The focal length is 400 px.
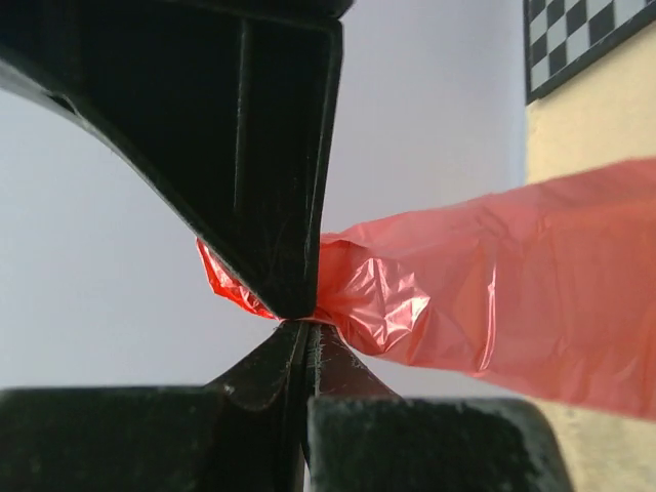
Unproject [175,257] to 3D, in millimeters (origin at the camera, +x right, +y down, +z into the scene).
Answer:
(-226, 12, 568)

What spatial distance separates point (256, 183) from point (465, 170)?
1.970ft

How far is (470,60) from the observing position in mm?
655

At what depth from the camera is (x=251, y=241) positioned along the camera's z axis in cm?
10.9

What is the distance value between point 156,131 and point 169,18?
0.082ft

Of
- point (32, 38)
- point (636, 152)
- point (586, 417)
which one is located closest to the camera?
point (32, 38)

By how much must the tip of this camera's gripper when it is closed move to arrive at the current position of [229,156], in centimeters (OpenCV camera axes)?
(-1.9, -4.8, -4.6)

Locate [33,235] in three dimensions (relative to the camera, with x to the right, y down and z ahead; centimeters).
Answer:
(-40.8, -1.9, 53.5)

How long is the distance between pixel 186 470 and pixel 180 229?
57.7 centimetres

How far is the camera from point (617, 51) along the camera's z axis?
0.461 meters

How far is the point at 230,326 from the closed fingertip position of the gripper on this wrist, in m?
0.468

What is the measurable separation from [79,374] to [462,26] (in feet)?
2.591

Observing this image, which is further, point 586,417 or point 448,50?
point 448,50

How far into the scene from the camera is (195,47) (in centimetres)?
9.4

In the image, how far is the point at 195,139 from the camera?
0.099 meters

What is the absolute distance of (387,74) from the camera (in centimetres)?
63.4

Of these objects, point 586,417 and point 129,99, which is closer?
point 129,99

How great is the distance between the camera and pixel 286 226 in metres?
0.112

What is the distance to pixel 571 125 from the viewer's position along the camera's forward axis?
1.735 ft

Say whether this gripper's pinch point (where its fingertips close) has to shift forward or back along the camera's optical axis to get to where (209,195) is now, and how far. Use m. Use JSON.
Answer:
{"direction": "back", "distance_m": 0.045}

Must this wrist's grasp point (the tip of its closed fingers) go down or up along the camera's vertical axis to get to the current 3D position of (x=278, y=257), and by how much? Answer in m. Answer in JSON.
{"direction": "up", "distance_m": 0.022}

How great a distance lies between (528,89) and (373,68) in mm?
237

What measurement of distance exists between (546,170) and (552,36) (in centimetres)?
18.2

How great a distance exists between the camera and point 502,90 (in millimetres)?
661

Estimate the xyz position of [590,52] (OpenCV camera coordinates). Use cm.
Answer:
(30.9, -23.7, 47.6)

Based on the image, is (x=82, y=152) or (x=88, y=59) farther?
(x=82, y=152)

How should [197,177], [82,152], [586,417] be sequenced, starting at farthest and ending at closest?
1. [82,152]
2. [586,417]
3. [197,177]
